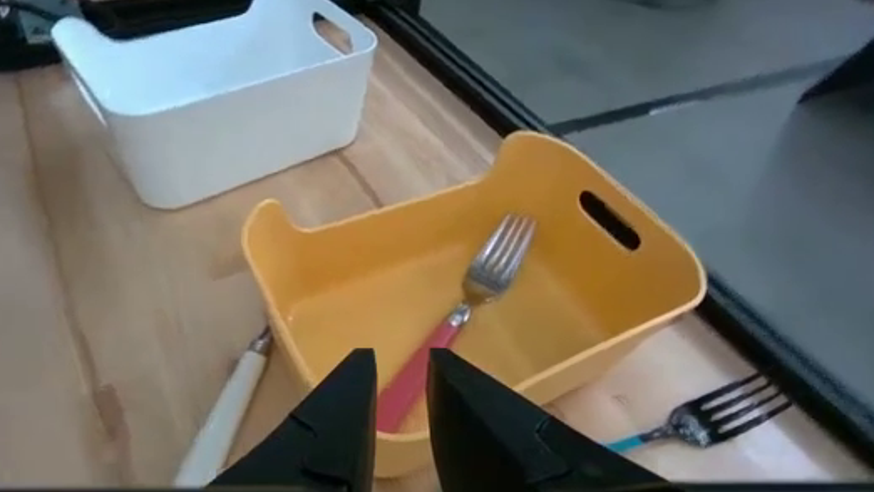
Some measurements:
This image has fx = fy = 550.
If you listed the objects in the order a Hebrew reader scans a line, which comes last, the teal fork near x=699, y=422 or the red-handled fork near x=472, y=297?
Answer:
the red-handled fork
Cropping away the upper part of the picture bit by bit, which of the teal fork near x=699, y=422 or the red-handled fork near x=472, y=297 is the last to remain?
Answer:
the teal fork
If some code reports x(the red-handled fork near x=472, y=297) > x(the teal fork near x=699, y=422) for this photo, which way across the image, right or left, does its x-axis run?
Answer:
left
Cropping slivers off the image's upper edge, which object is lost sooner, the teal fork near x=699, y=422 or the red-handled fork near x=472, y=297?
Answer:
the red-handled fork
